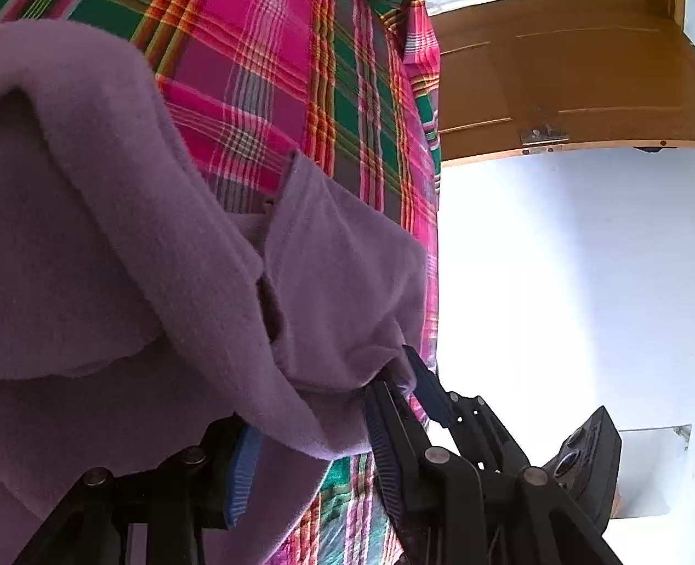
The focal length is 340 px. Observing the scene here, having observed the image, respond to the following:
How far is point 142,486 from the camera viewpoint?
6.1 centimetres

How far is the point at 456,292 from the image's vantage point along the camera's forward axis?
4.983 ft

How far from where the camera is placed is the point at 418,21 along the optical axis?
0.349 m

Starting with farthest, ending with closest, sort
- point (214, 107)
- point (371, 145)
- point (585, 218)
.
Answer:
point (585, 218) > point (371, 145) > point (214, 107)

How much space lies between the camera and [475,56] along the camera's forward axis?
1.271 m

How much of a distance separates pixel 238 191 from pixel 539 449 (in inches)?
69.07

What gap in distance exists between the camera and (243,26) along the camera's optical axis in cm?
17.4

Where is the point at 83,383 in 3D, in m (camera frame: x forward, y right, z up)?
(0.091, -0.096, -0.036)

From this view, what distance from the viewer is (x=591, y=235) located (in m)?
1.202

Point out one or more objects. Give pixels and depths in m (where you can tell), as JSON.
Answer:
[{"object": "purple fleece garment", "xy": [47, 246]}, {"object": "white wall", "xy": [594, 274], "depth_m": 1.197}]

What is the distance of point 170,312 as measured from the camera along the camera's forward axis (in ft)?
0.259

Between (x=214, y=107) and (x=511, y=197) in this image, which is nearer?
(x=214, y=107)

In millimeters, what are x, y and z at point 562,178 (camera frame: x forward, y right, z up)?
(1260, 988, 483)

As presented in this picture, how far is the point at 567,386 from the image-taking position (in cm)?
125.8

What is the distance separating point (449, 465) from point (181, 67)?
0.687 ft

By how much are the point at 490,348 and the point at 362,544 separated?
1353mm

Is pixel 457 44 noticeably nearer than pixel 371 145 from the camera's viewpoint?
No

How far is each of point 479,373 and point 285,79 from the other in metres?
1.539
